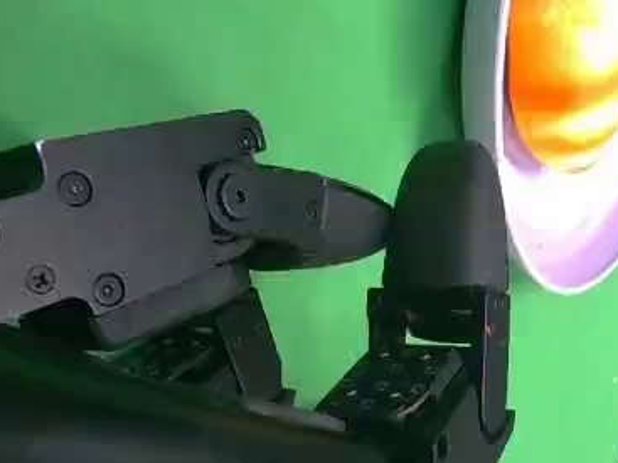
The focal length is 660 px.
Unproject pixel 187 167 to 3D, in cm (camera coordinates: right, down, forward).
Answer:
(-1.9, -1.0, 11.2)

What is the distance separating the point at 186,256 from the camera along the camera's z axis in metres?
0.11

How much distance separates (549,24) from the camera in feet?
0.71

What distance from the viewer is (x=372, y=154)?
0.779 ft

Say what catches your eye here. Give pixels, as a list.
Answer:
- plate (598,243)

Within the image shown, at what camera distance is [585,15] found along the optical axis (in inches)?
8.44

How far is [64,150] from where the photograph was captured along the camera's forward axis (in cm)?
9.7

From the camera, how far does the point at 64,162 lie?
3.79 inches

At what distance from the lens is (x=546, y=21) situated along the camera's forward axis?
216mm

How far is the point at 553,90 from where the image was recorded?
0.23 meters
